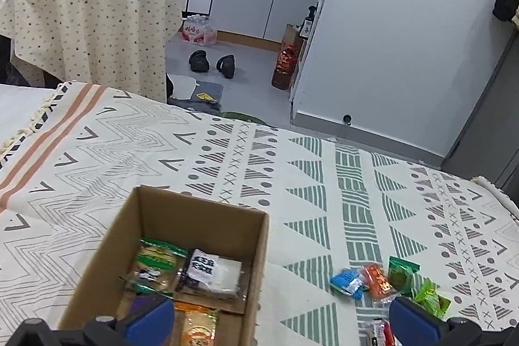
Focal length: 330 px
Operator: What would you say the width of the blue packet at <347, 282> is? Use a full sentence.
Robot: To grasp the blue packet at <347, 282>, the gripper must open about 4.5 cm.
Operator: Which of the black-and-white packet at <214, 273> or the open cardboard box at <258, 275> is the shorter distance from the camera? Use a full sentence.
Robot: In the depth comparison of the black-and-white packet at <214, 273> and the open cardboard box at <258, 275>, the closer one is the open cardboard box.
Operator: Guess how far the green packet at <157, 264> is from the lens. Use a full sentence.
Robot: From the lens, the green packet at <157, 264> is about 34.2 cm away.
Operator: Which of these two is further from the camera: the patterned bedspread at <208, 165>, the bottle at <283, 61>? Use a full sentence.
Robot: Between the patterned bedspread at <208, 165> and the bottle at <283, 61>, the one lying at greater depth is the bottle.
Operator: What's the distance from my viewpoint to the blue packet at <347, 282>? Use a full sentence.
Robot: Seen from the camera, the blue packet at <347, 282> lies at a depth of 40.6 cm.
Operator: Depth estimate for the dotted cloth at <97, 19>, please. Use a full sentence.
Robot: The dotted cloth at <97, 19> sits 58.7 cm from the camera.
